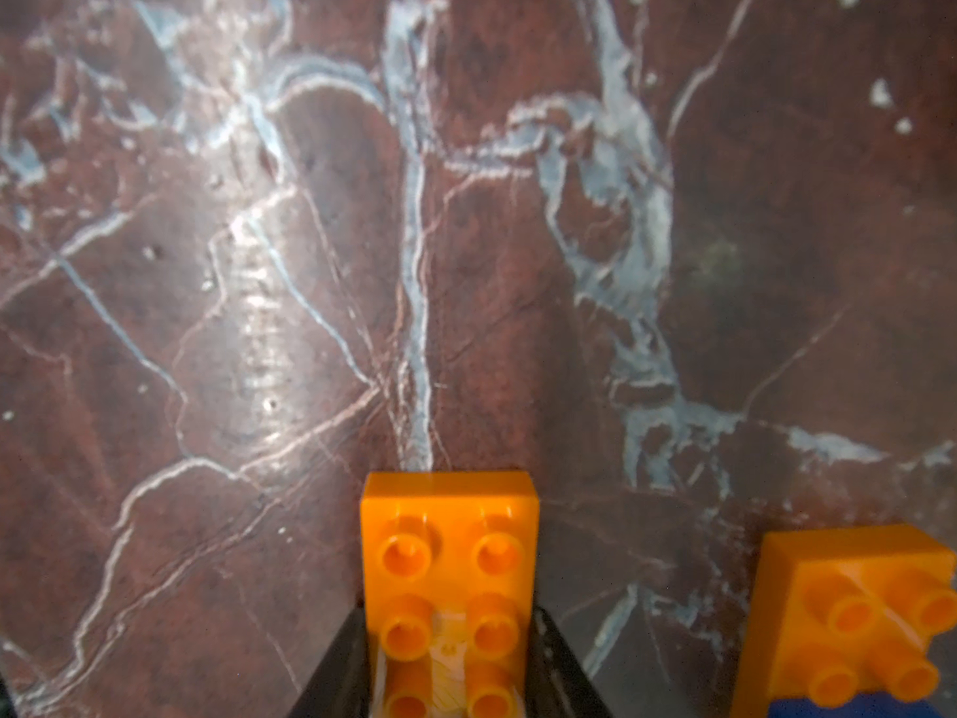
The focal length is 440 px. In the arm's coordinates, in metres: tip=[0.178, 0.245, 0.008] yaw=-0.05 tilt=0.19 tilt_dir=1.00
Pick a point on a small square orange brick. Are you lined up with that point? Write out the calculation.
Small square orange brick: at (855, 624)
Spot straight below the gripper: (448, 630)
Gap right in the picture: about 0.078 m
Gap up in the picture: about 0.010 m
Picture right, in the arm's axes = (cos(yaw), sin(yaw)) = (cos(-0.05), sin(-0.05)) = (0.999, -0.050)
Picture up, in the arm's axes = (-sin(yaw), cos(yaw)) = (0.050, 0.999)
Move = gap right * picture right + gap up * picture up = 0.078 * (0.999, -0.050) + 0.010 * (0.050, 0.999) = (0.078, 0.006) m
New position = tip + move = (0.178, 0.245) + (0.078, 0.006) = (0.256, 0.251) m
Distance to move = sqrt(0.078^2 + 0.006^2) = 0.078 m
Lined up (within 0.02 m)? 0.078 >= 0.02, so no
